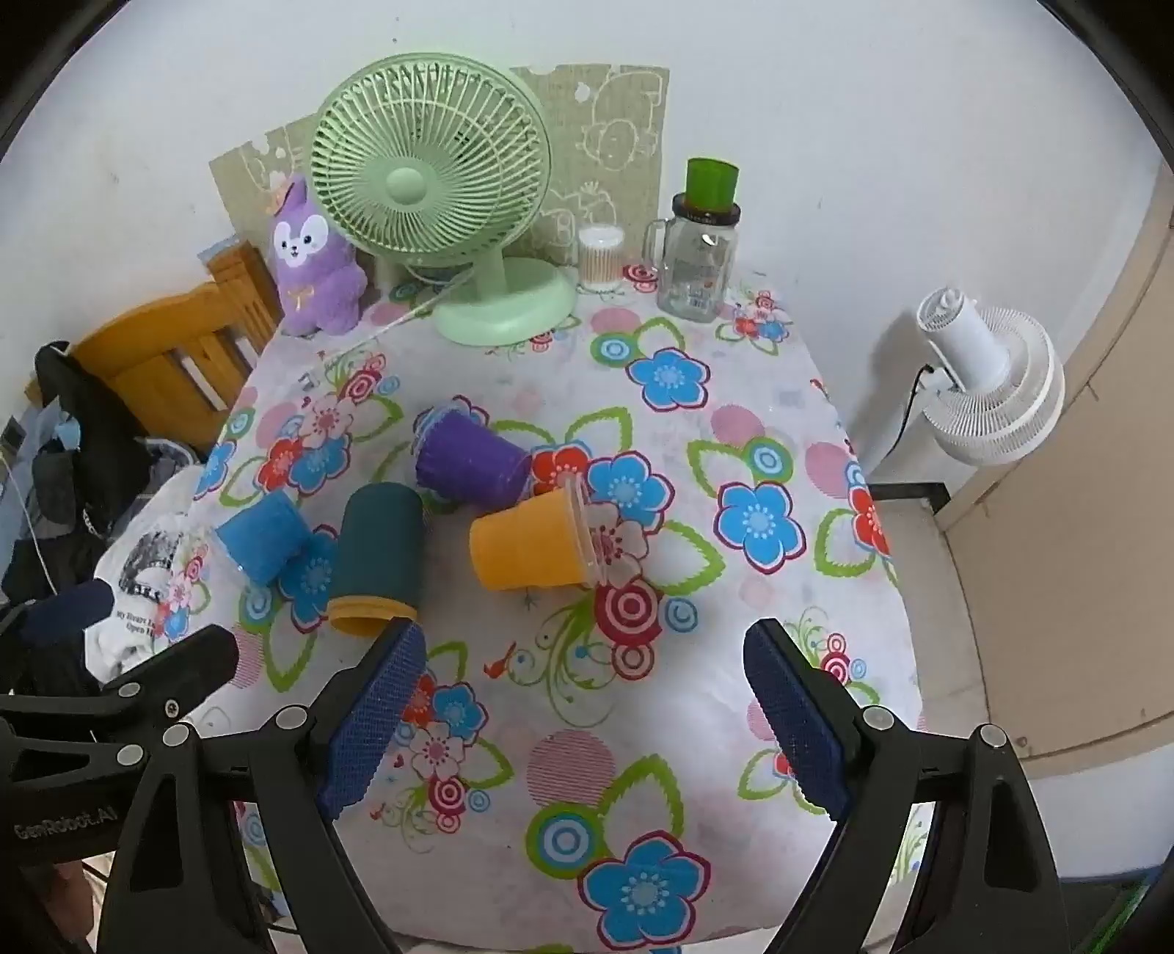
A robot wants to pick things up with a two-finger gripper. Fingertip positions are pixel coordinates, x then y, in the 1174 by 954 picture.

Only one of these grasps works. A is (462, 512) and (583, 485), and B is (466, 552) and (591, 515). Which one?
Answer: B

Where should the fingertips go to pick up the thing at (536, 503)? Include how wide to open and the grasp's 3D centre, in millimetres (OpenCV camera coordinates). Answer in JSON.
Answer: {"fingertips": [[465, 553], [594, 527]], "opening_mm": 90, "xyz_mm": [-37, 26, 305]}

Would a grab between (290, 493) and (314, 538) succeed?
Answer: Yes

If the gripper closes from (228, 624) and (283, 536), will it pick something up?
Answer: No

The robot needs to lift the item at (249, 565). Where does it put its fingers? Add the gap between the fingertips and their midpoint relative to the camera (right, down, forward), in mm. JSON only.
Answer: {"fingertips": [[245, 585], [302, 498]], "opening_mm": 90, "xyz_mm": [-259, 33, 311]}

